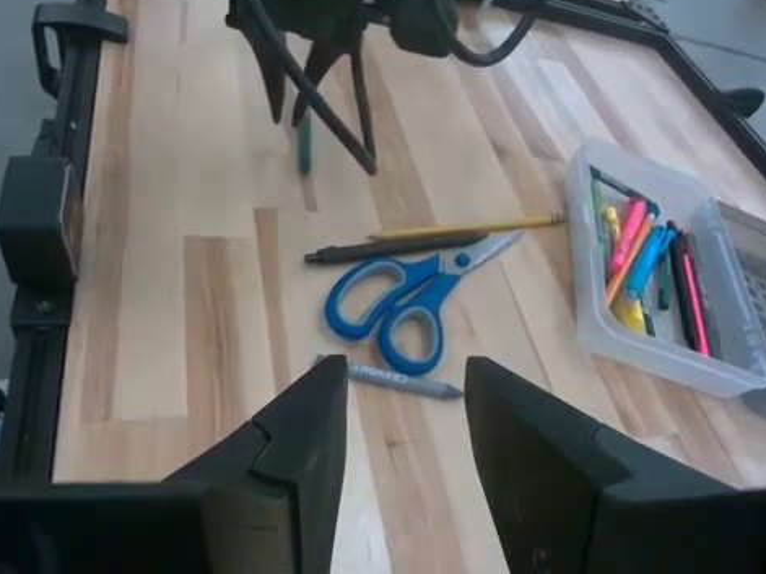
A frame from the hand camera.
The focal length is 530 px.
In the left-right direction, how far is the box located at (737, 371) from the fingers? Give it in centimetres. The off-center distance of the box located at (737, 371) from the gripper centerline is 24 centimetres right.
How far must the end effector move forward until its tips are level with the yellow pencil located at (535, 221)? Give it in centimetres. Looking down the gripper's axis, the fingertips are behind the yellow pencil located at (535, 221) by 32 centimetres.
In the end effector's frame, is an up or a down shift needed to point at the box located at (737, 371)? For pointing at the box located at (737, 371), the required vertical shift in the tool frame is down.
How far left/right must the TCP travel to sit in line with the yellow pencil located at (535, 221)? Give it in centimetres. The side offset from the fingertips to the yellow pencil located at (535, 221) works out to 13 centimetres right.
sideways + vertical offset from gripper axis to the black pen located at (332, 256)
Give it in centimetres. Aligning the claw with the black pen located at (332, 256) in the end effector's frame takes 3 centimetres left and 4 centimetres down.
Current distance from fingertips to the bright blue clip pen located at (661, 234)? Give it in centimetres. Right now, the bright blue clip pen located at (661, 234) is 42 centimetres from the gripper tips.
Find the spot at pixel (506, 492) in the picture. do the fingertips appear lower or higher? In the picture, the fingertips appear higher than the spot at pixel (506, 492).
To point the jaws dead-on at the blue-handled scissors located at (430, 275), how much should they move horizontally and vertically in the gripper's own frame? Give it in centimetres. The alignment correction needed for the blue-handled scissors located at (430, 275) in the gripper's own frame is 4 centimetres right and 6 centimetres down.
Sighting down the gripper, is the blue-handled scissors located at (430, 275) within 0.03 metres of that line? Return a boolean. False
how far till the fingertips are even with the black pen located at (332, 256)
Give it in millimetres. Only counting the approach direction, the black pen located at (332, 256) is forward of the fingertip plane by 220 millimetres.
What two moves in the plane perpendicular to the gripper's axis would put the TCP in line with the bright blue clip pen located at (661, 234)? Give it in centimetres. The in-plane displacement from the gripper axis to the bright blue clip pen located at (661, 234) amounts to 25 centimetres right and 6 centimetres down.
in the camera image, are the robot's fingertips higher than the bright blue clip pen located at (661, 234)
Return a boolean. False.
